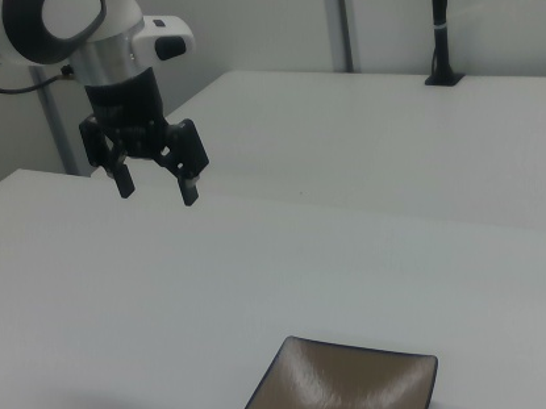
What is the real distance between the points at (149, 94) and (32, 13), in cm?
18.3
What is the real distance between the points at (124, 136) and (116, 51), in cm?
12.0
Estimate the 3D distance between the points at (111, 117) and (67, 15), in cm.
15.3
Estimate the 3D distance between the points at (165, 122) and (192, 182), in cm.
7.6
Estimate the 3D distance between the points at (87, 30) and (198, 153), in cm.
19.8
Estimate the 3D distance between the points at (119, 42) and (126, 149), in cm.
14.5
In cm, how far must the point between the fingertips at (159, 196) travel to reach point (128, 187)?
4.5
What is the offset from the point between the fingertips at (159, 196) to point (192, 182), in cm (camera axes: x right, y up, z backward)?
4.3, 1.4, 3.9
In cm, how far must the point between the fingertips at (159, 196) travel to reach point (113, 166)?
6.4
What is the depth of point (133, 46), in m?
0.80
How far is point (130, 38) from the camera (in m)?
0.80
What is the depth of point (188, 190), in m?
0.91
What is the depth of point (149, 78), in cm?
84.6
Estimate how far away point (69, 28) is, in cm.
71.6
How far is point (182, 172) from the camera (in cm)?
89.0
